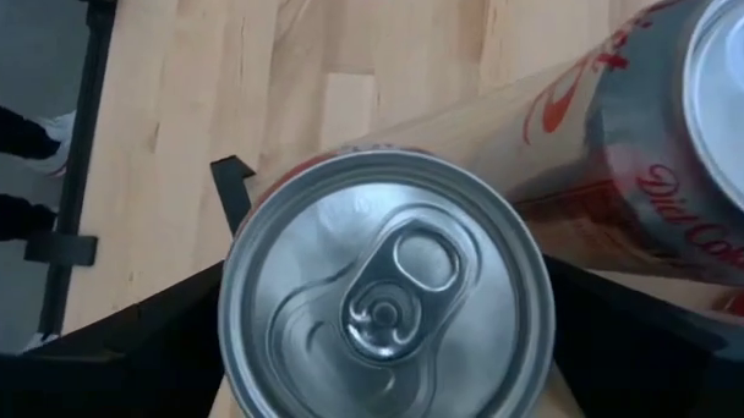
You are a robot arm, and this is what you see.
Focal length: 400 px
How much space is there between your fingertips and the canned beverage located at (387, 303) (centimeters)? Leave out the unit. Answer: 3.4
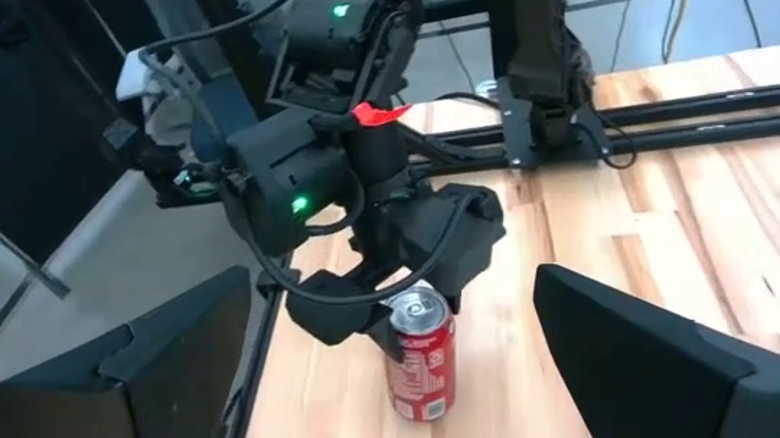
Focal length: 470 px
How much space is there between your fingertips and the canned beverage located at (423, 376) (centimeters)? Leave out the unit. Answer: 32.0
